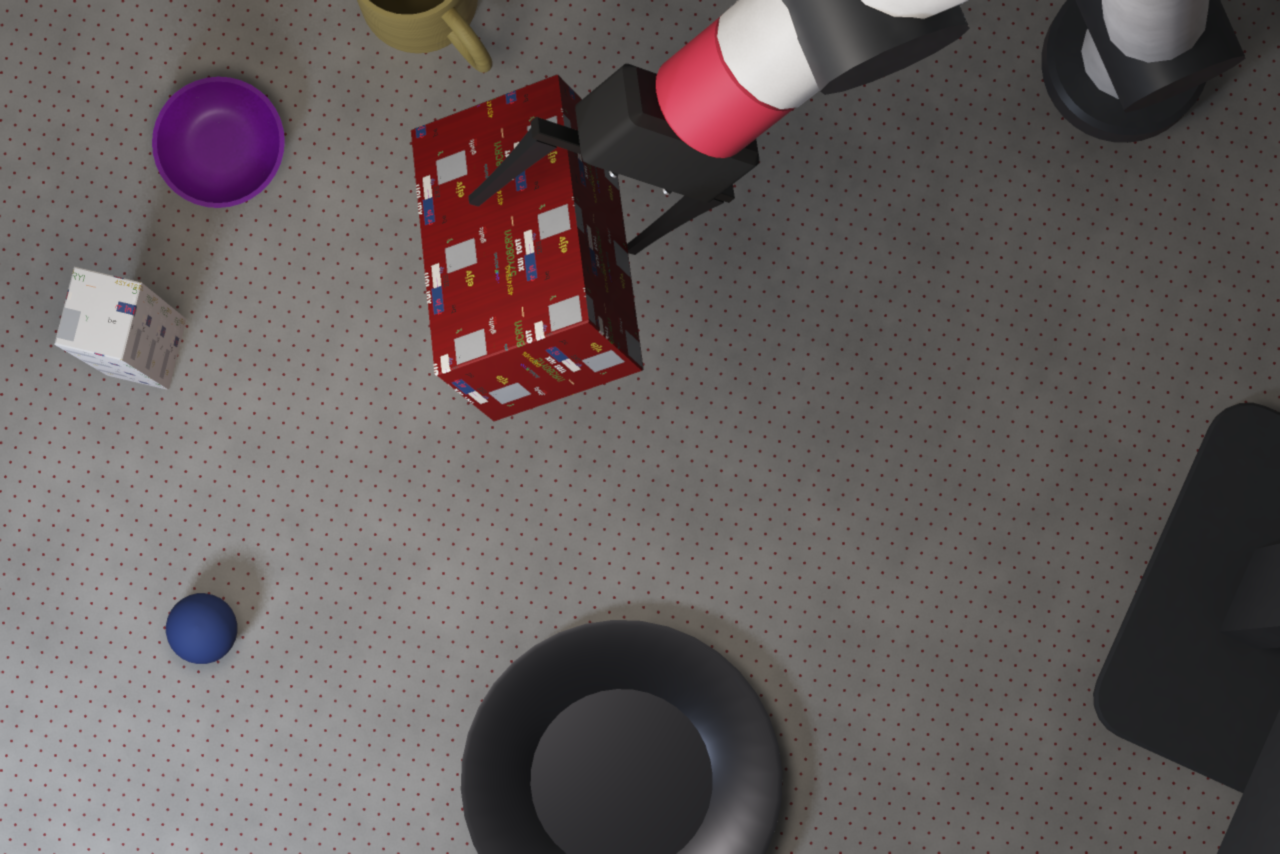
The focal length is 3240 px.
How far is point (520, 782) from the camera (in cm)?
195.3
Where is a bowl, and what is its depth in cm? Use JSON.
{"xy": [218, 142], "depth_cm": 198.6}
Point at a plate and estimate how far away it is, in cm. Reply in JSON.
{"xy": [621, 749], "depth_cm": 195.7}
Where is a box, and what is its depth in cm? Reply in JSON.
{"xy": [120, 328], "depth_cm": 179.8}
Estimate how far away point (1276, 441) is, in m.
1.966
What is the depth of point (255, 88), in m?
1.971
